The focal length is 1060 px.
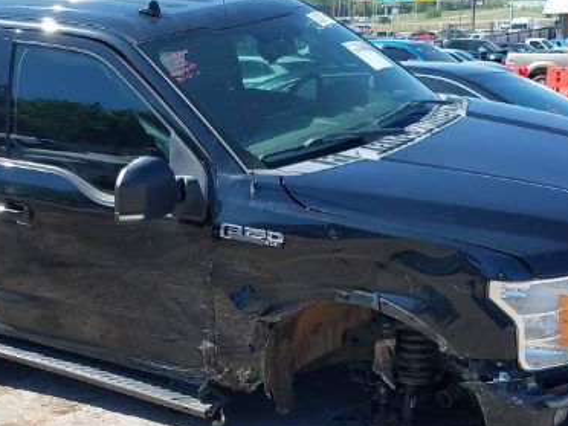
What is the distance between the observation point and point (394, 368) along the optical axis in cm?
450

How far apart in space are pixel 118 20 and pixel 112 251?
1066 mm

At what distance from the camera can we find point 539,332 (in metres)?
3.88

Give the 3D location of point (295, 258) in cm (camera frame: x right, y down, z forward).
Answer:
(4, 18, 426)

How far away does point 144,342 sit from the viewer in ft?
15.7

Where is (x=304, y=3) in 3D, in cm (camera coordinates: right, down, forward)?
(11, -113, 591)

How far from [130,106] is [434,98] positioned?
1.75m

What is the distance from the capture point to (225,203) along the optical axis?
4417 mm

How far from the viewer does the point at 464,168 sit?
4.36 metres

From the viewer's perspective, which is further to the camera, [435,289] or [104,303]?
[104,303]

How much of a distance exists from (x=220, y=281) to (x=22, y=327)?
1.30m

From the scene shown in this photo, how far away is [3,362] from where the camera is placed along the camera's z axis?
19.9 ft

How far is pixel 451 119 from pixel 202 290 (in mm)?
1539

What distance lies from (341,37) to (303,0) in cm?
42

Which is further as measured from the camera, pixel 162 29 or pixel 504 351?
pixel 162 29

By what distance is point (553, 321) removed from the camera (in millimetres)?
3868

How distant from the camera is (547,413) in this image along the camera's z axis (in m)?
3.87

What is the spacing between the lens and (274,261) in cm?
431

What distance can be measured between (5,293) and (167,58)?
146 centimetres

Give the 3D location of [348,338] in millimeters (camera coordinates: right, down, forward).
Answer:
(295, 571, 4820)
